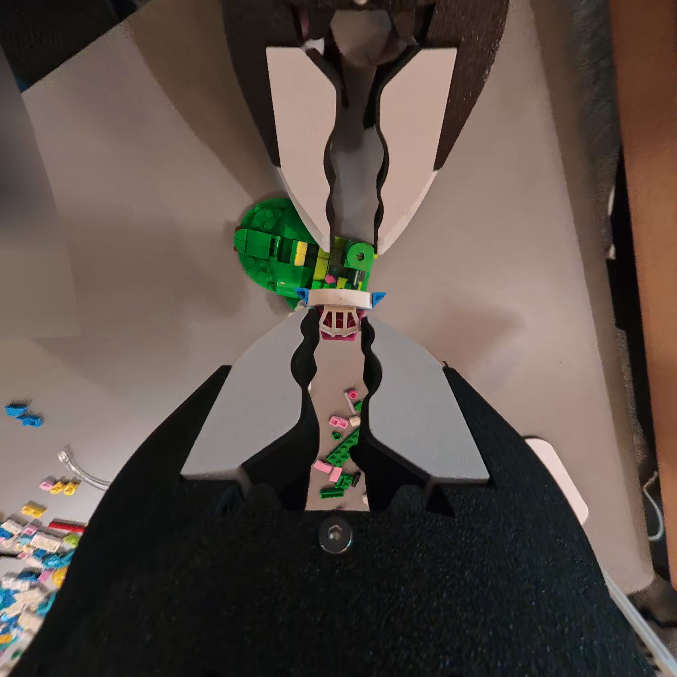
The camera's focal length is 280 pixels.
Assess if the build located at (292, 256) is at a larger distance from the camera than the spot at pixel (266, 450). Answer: Yes.
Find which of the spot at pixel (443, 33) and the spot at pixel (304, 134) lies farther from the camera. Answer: The spot at pixel (304, 134).
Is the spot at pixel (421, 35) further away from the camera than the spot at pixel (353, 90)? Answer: No.
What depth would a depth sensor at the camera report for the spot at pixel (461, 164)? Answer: 0.192 meters.
